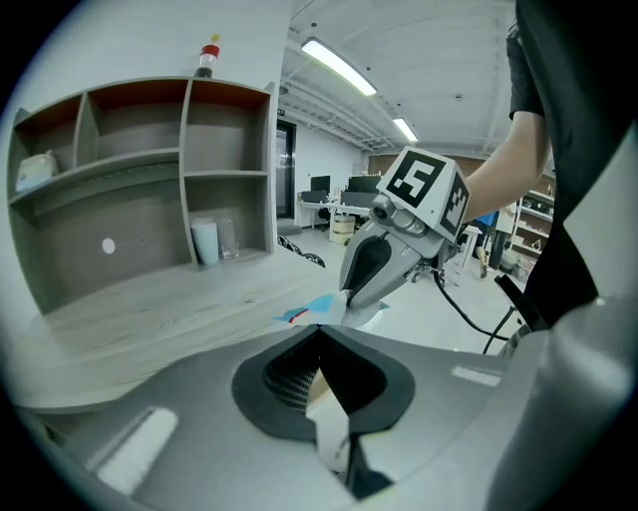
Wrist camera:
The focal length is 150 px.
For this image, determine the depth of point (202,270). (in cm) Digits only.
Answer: 38.8
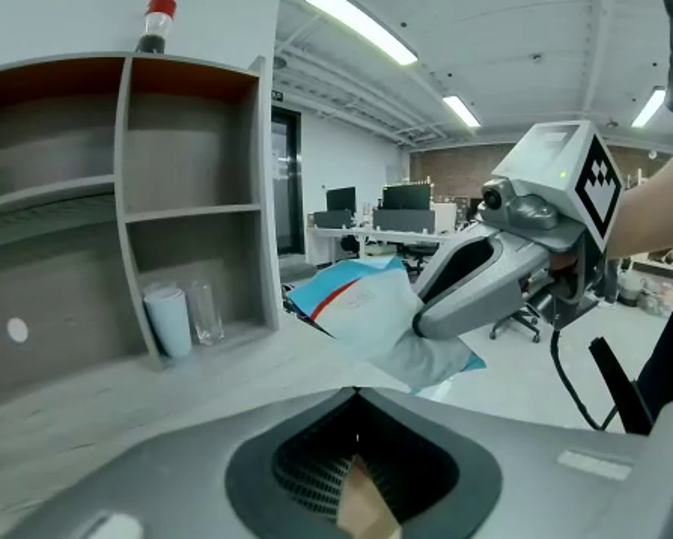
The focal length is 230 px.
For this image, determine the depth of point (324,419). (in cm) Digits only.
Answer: 7.9
